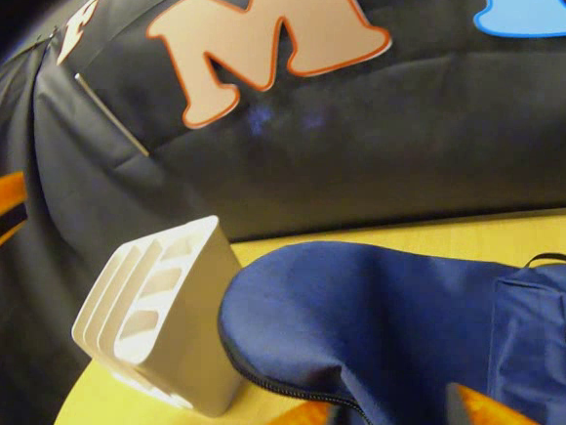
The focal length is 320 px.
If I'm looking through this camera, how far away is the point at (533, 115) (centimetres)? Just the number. 30.7
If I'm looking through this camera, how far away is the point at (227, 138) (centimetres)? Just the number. 53.2
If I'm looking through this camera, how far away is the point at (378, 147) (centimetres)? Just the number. 45.5
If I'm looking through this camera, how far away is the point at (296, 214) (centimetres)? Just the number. 58.4
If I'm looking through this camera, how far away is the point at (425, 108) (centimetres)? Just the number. 38.2
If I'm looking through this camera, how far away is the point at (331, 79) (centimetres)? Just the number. 42.4
